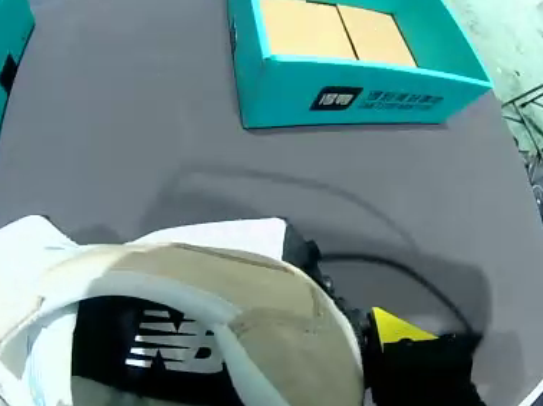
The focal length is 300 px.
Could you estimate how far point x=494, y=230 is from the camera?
451 mm.
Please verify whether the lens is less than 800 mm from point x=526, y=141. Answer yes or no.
No.
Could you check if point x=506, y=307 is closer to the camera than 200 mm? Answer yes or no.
No.
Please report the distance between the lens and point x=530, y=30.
2705 mm.
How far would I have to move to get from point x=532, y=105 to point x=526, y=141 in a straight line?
609 mm.
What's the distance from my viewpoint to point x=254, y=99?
338 mm.
